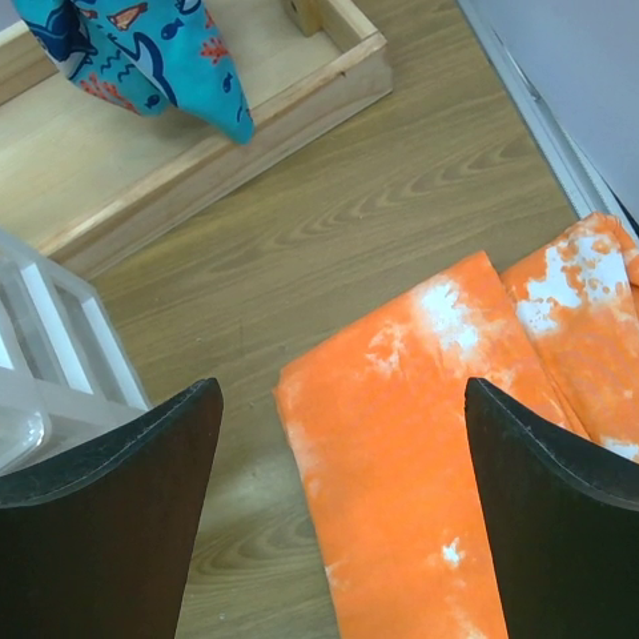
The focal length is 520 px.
Operator: Is the orange cloth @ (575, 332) inside 9.3 cm of the manipulator's finger tips? (yes/no)
Robot: no
